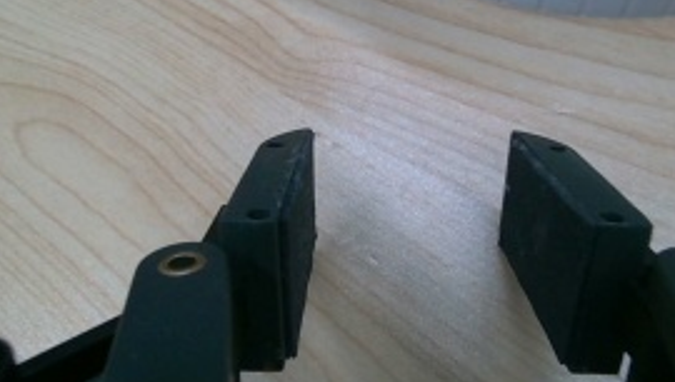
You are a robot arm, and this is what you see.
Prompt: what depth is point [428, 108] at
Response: Estimated at 125 mm.

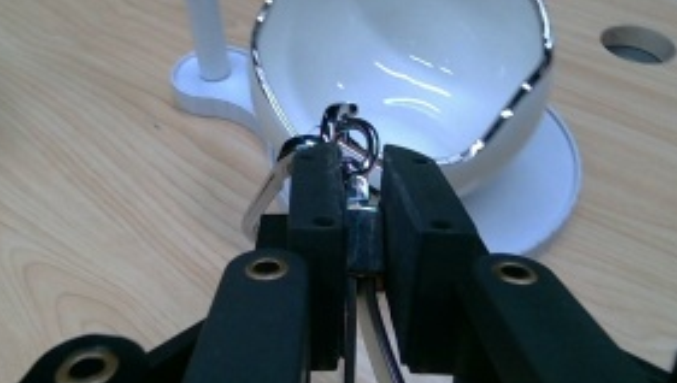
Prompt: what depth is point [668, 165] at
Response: Estimated at 299 mm.

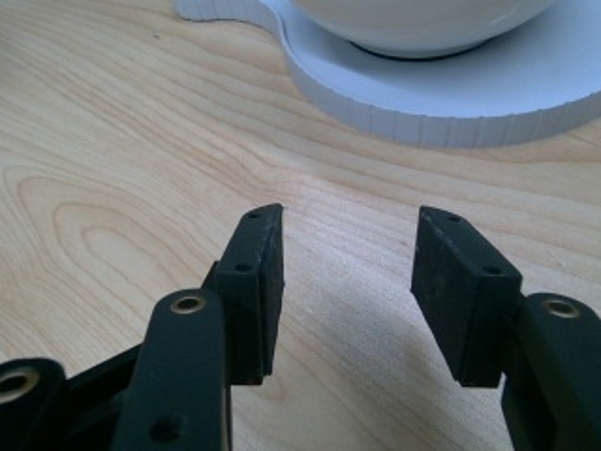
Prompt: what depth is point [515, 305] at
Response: Estimated at 70 mm.

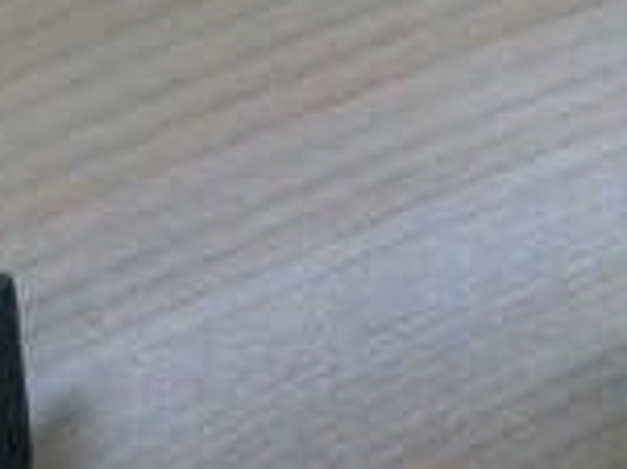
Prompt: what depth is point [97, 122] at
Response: Estimated at 128 mm.

